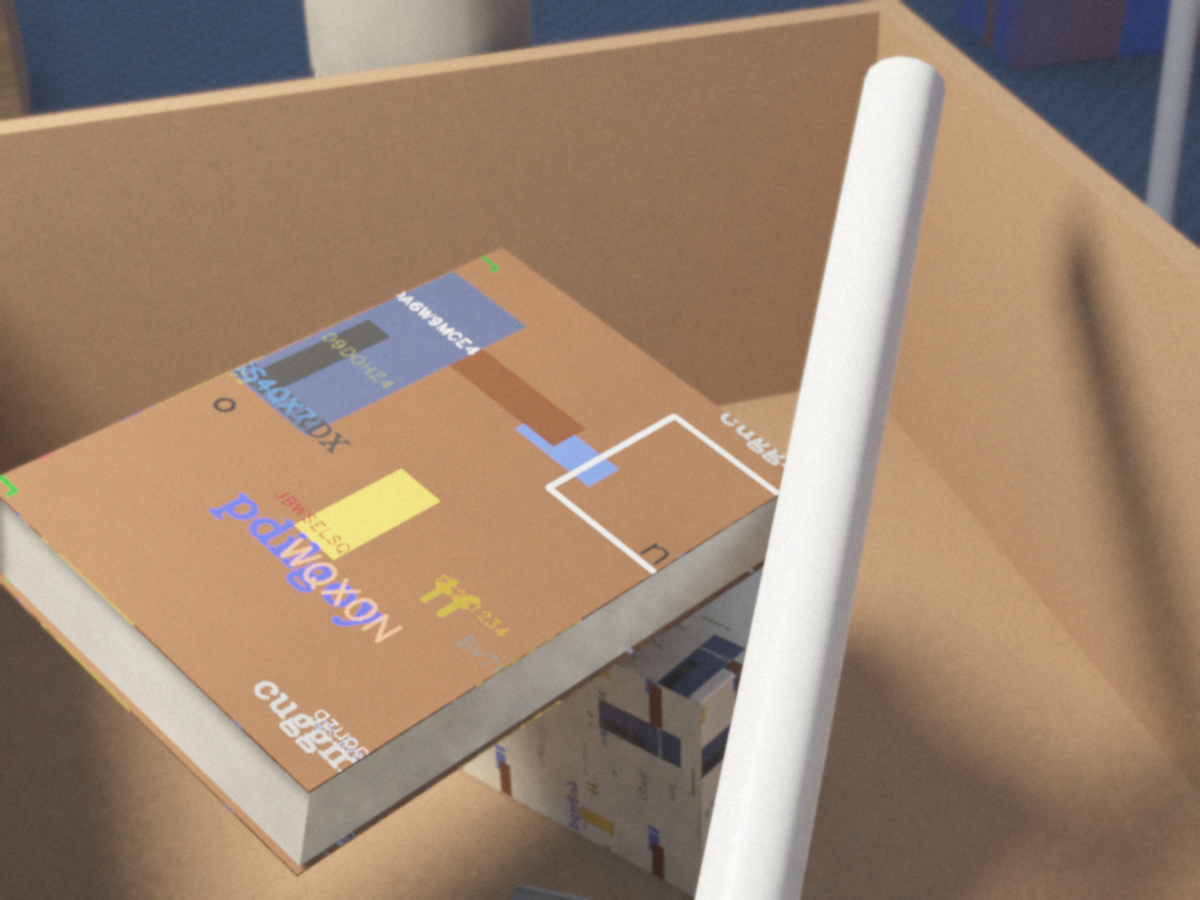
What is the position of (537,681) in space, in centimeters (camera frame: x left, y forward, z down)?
(1.6, 53.4, 5.9)

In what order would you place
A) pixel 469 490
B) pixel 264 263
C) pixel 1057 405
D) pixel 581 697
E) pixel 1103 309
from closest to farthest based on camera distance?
1. pixel 469 490
2. pixel 581 697
3. pixel 1103 309
4. pixel 1057 405
5. pixel 264 263

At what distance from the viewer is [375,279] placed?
809 mm

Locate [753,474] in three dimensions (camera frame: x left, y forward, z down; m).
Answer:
(-0.043, 0.582, 0.007)

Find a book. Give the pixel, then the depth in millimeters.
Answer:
(386, 545), 535 millimeters

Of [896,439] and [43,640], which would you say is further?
[896,439]

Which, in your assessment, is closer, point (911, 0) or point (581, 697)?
point (581, 697)

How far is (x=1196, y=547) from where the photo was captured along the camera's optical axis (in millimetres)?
650

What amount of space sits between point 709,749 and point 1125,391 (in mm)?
186

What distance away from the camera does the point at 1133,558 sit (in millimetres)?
691

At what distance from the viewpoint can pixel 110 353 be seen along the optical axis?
31.18 inches

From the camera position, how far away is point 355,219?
2.602ft

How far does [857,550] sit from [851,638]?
0.660ft

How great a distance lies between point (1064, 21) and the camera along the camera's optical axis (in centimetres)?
275.5

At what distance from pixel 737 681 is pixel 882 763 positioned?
0.10 meters

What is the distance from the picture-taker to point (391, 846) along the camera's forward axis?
0.67 metres

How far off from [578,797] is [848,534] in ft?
0.51

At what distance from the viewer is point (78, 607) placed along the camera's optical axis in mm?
522
